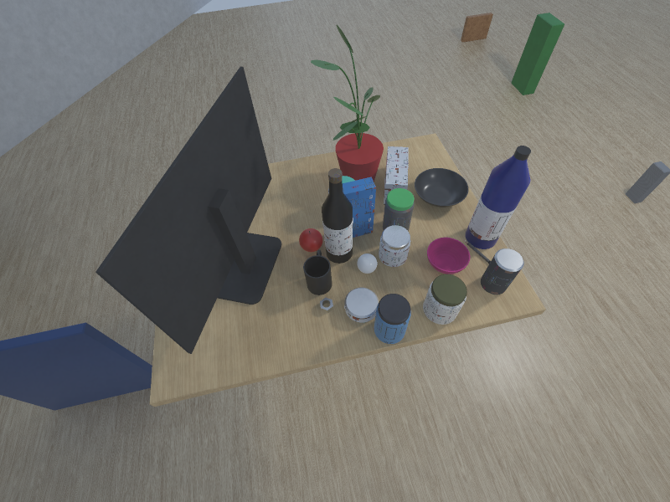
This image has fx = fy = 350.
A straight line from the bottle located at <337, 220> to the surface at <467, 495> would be 134.5 cm long.
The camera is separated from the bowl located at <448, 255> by 98.1 cm.
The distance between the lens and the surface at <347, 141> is 108.3 cm.
